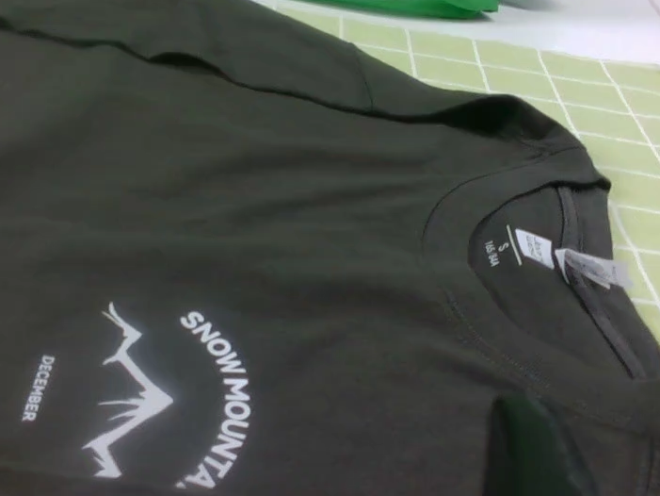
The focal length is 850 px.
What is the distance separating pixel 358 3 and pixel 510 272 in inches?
12.87

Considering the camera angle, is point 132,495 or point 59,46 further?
point 59,46

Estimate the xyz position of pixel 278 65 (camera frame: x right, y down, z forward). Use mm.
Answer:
(-33, -116, 539)

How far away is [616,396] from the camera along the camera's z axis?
1.137ft

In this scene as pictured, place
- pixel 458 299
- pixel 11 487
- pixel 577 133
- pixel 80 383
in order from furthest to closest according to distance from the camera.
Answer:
1. pixel 577 133
2. pixel 458 299
3. pixel 80 383
4. pixel 11 487

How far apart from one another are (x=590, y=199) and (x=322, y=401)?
9.15 inches

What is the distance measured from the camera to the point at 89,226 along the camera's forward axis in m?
0.371

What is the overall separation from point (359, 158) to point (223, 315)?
154 millimetres

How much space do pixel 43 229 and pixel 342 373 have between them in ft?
0.466

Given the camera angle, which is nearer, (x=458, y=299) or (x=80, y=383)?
(x=80, y=383)

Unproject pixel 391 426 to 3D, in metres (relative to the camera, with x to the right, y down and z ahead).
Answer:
(0.022, 0.065, 0.313)

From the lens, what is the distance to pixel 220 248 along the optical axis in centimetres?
37.6

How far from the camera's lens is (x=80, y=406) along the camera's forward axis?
0.291m

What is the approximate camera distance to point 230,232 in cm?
38.7

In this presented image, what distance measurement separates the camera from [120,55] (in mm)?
510

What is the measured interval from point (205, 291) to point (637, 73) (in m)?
0.438

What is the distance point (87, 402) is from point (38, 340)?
3.5cm

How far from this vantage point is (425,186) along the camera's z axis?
45.4cm

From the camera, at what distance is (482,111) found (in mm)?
520

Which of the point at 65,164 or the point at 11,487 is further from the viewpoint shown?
the point at 65,164

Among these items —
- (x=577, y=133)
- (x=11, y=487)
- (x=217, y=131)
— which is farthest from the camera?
(x=577, y=133)

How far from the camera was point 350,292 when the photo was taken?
0.370 m

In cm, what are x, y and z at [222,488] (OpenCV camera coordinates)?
(-3.5, 7.7, 27.6)
